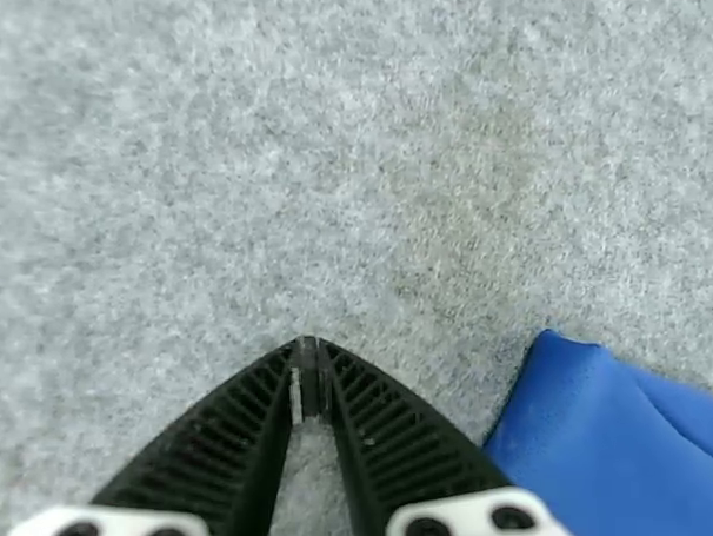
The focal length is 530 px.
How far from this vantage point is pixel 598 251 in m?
0.159

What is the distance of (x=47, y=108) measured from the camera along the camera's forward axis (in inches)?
4.18

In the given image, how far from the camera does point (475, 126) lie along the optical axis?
143 mm

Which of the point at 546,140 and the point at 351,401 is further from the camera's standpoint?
the point at 546,140

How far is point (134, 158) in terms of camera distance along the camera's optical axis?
0.112 metres

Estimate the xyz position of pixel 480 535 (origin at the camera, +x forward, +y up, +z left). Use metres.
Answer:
(0.072, -0.036, -0.017)

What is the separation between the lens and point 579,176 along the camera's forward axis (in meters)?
0.156

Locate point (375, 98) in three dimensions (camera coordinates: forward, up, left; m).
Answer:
(0.132, 0.042, -0.005)

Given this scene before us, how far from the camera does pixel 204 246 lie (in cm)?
11.7

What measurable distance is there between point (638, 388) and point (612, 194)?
5.5 cm

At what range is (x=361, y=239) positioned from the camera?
13.1 centimetres

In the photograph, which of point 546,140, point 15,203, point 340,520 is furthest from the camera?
point 546,140

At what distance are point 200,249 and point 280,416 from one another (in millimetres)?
41

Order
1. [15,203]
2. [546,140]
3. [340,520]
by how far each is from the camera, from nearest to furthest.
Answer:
[15,203], [340,520], [546,140]

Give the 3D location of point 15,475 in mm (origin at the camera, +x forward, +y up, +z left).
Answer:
(104, -41, 68)

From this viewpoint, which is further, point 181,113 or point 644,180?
point 644,180

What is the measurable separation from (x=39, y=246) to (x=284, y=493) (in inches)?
2.97

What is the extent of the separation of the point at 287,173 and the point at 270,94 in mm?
18

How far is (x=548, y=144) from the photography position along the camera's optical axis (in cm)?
15.2

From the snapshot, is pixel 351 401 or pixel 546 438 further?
pixel 546 438

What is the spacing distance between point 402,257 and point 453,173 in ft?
0.086

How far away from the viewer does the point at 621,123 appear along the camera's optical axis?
16.1 centimetres

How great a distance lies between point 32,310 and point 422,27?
112 mm
